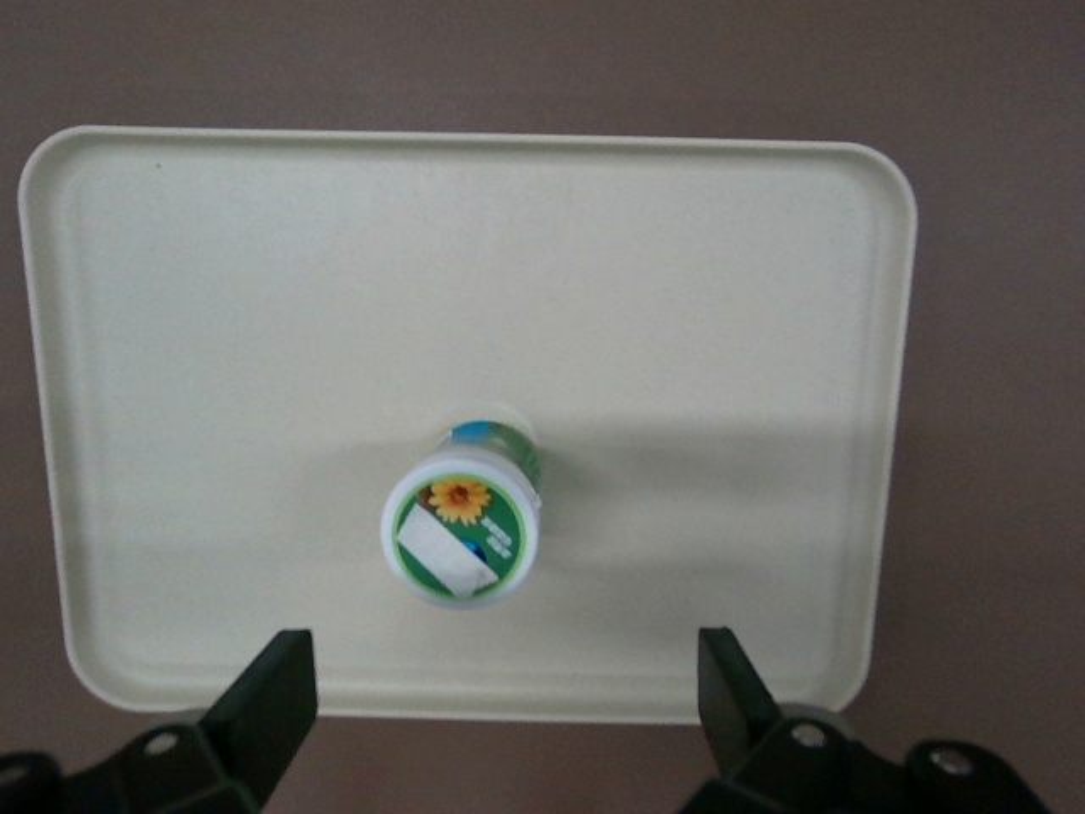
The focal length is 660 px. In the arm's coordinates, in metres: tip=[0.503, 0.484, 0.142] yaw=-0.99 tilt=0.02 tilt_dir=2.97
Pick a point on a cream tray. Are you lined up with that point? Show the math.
Cream tray: at (222, 306)
Spot straight below the gripper: (524, 537)
Error right in the picture ~ -0.140 m
Error up in the picture ~ 0.082 m
Picture right, in the arm's axes = (cos(yaw), sin(yaw)) = (cos(-0.99), sin(-0.99)) = (0.549, -0.836)
Picture up, in the arm's axes = (-sin(yaw), cos(yaw)) = (0.836, 0.549)
Move = error right * picture right + error up * picture up = -0.140 * (0.549, -0.836) + 0.082 * (0.836, 0.549) = (-0.008, 0.162) m
Goal = tip + move = (0.503, 0.484) + (-0.008, 0.162) = (0.495, 0.646) m
Distance to move = sqrt((-0.008)**2 + 0.162**2) = 0.162 m
Lined up (within 0.02 m)? 0.162 >= 0.02, so no
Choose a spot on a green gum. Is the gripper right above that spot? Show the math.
Green gum: at (461, 528)
Spot straight below the gripper: (524, 537)
Error right in the picture ~ -0.021 m
Error up in the picture ~ 0.004 m
Picture right, in the arm's axes = (cos(yaw), sin(yaw)) = (cos(-0.99), sin(-0.99)) = (0.549, -0.836)
Picture up, in the arm's axes = (-sin(yaw), cos(yaw)) = (0.836, 0.549)
Move = error right * picture right + error up * picture up = -0.021 * (0.549, -0.836) + 0.004 * (0.836, 0.549) = (-0.008, 0.020) m
Goal = tip + move = (0.503, 0.484) + (-0.008, 0.020) = (0.495, 0.504) m
Distance to move = sqrt((-0.008)**2 + 0.020**2) = 0.022 m
Lined up (within 0.02 m)? 0.022 >= 0.02, so no
